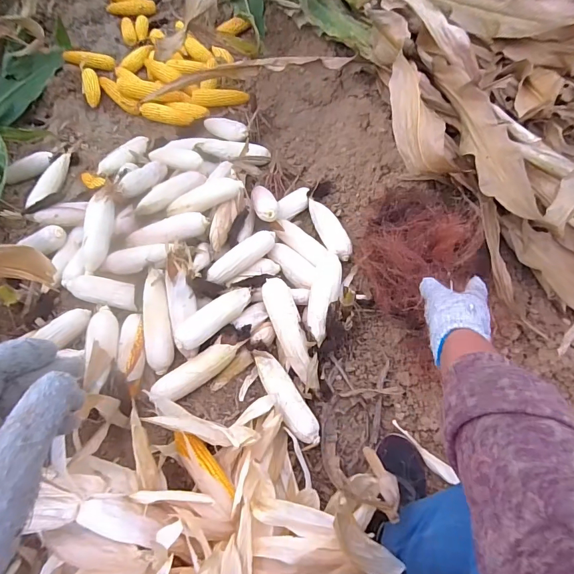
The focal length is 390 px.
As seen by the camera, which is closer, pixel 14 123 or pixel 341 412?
pixel 341 412

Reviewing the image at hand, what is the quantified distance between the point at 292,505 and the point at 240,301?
403 millimetres

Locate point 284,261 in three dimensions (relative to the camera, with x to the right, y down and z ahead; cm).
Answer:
(-0.6, -6.1, 93.6)

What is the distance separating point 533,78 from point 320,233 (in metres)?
0.579

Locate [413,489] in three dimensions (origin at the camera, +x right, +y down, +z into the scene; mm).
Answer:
(219, 350, 673)

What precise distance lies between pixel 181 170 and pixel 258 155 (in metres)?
0.225

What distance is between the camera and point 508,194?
69.7 centimetres

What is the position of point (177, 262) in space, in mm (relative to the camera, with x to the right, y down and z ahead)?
(-230, -51, 819)

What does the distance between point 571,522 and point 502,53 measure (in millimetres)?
1045

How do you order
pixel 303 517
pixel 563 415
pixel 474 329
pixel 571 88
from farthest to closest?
pixel 571 88
pixel 303 517
pixel 474 329
pixel 563 415

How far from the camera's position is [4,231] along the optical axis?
1.061 meters

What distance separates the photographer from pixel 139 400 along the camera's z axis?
2.555 feet

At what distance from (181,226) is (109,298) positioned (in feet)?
0.766

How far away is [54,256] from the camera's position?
0.924m

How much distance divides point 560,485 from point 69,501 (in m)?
0.668

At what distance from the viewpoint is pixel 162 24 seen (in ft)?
5.370

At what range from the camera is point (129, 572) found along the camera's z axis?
56.4 centimetres

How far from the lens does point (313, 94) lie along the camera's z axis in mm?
1197

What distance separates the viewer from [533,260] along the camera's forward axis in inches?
28.51

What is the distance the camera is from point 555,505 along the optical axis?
0.790ft

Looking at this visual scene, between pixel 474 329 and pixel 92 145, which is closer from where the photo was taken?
pixel 474 329

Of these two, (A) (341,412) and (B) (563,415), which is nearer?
(B) (563,415)

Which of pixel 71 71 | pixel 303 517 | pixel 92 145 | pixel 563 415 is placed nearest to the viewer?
pixel 563 415
